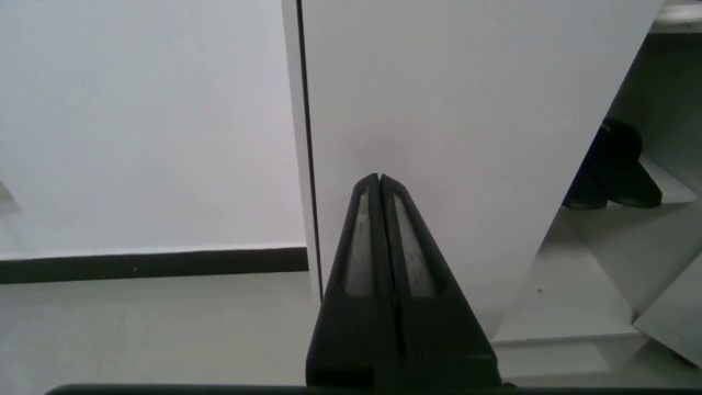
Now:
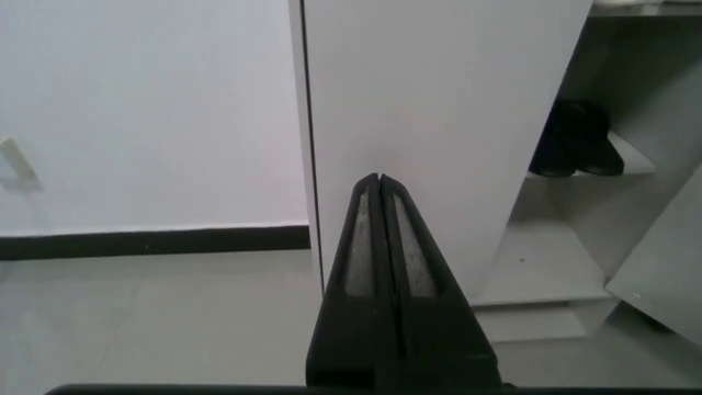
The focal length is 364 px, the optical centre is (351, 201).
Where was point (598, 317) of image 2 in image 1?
[624, 354]
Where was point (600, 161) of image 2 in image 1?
[634, 191]
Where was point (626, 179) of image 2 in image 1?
[660, 208]
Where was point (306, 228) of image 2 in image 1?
[304, 250]
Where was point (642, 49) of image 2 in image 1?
[680, 64]
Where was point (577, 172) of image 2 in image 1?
[609, 203]
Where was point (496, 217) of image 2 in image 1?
[519, 258]
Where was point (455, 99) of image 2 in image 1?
[480, 133]
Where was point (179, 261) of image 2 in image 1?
[170, 285]
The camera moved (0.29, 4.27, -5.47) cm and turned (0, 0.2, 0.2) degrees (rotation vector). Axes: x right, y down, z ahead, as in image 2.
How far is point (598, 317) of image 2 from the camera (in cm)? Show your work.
Match in image 1: (624, 354)
Lens distortion: small
Without the rotation = (624, 354) rotated by (0, -0.2, -0.2) degrees = (623, 353)
Disparity in y = 353 − 317 = 36 px
Pixels from centre = 353 − 201 = 152 px
Depth = (focal length × move down − pixels from centre × move ahead) / disparity = (364 × 4.27 − 152 × (-5.47)) / 36 = (1554.28 − (-831.44)) / 36 = 2385.72 / 36 = 66.3 cm
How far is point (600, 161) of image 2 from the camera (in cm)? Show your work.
Match in image 1: (634, 191)
Lens distortion: small
Without the rotation = (634, 191) rotated by (0, -0.2, -0.2) degrees = (632, 190)
Disparity in x = 632 − 600 = 32 px
Pixels from centre = 632 − 351 = 281 px
Depth = (focal length × move right − pixels from centre × move ahead) / disparity = (364 × 0.29 − 281 × (-5.47)) / 32 = (105.56 − (-1537.07)) / 32 = 1642.63 / 32 = 51.3 cm
